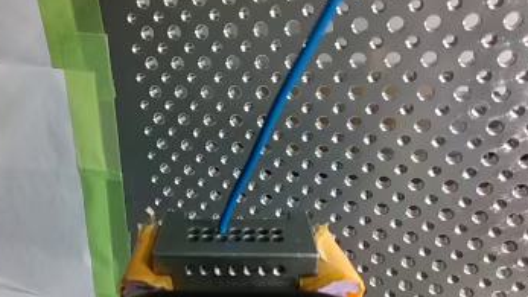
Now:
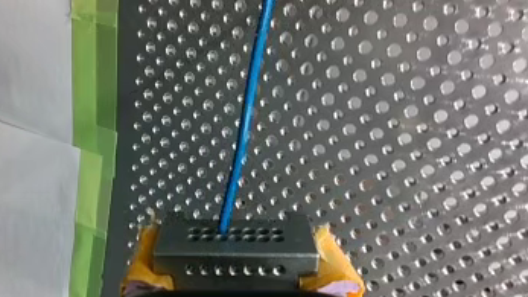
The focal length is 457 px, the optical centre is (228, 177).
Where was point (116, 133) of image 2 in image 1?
[106, 38]
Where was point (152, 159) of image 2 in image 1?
[162, 61]
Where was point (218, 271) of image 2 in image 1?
moved
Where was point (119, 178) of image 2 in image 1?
[123, 99]
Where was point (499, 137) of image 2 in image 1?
out of view
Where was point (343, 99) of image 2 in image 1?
out of view
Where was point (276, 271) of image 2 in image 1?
moved
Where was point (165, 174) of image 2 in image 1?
[182, 78]
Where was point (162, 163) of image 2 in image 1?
[175, 65]
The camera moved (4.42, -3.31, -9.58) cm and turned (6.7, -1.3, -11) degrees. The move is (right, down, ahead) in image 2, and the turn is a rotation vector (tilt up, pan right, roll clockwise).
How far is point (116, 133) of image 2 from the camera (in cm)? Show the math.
Match in image 1: (106, 38)
Lens distortion: small
Without the rotation = (106, 38) rotated by (-6.7, 1.3, 11) degrees = (143, 76)
Parallax in y = 76 - 133 = -57 px
Pixels from centre = 76 - 177 = -101 px
Depth = (focal length * move down - pixels from centre * move ahead) / parallax = (457 * (-3.31) - (-101) * (-9.58)) / (-57) = (-1512.67 - 967.58) / (-57) = -2480.25 / (-57) = 43.5 cm
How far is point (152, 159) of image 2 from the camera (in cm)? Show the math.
Match in image 1: (162, 61)
Lens distortion: small
Without the rotation = (162, 61) rotated by (-6.7, 1.3, 11) degrees = (192, 107)
Parallax in y = 107 - 159 = -52 px
Pixels from centre = 107 - 177 = -70 px
Depth = (focal length * move down - pixels from centre * move ahead) / parallax = (457 * (-3.31) - (-70) * (-9.58)) / (-52) = (-1512.67 - 670.6) / (-52) = -2183.27 / (-52) = 42.0 cm
